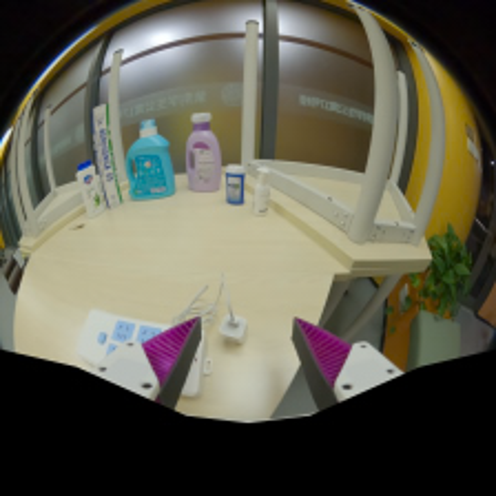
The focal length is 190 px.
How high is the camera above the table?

The lens's height over the table is 25.6 centimeters.

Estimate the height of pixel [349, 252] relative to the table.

Pixel [349, 252] is 2.7 centimeters above the table.

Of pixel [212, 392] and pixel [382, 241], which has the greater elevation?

The one that's higher is pixel [382, 241].

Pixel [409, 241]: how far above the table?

Relative to the table, the height of pixel [409, 241] is 3.7 centimeters.

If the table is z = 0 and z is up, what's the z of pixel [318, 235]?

Relative to the table, the height of pixel [318, 235] is 2.1 centimeters.

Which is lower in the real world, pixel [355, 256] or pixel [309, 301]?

Of pixel [355, 256] and pixel [309, 301], pixel [309, 301] is lower.

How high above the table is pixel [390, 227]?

Relative to the table, the height of pixel [390, 227] is 7.1 centimeters.

